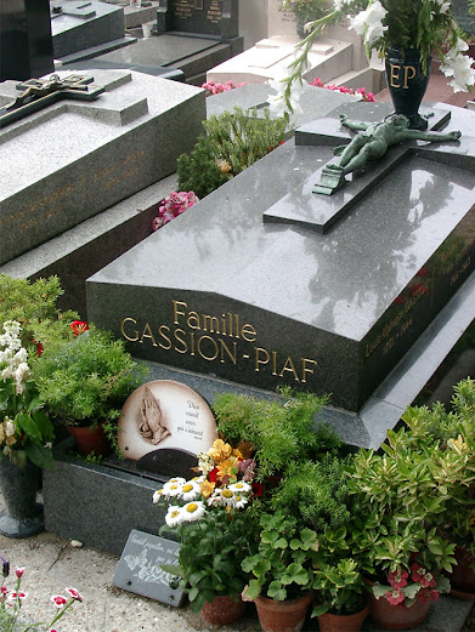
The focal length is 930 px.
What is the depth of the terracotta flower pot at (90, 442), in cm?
429.7
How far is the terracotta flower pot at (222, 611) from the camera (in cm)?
381.8
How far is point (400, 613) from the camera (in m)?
3.701
